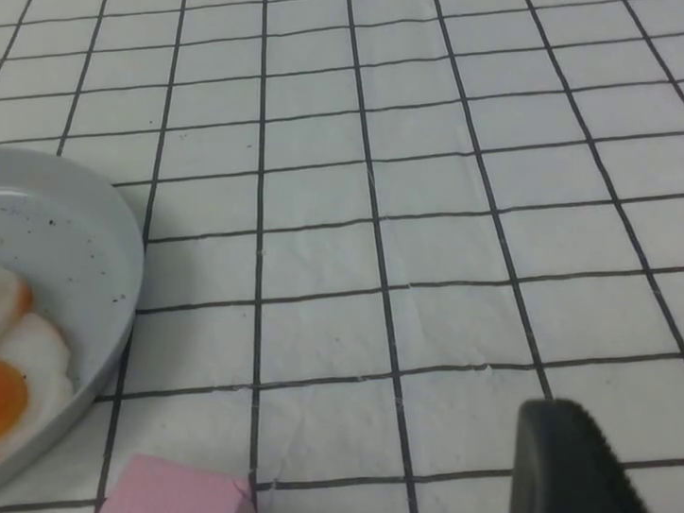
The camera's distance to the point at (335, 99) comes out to 16.4 inches.
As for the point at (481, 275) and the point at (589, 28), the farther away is the point at (589, 28).
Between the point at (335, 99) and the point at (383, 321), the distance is 5.8 inches.
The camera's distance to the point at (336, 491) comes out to 10.2 inches.
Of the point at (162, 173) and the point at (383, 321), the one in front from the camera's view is the point at (383, 321).
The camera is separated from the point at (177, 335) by 12.2 inches.
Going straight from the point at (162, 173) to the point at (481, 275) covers 6.0 inches.
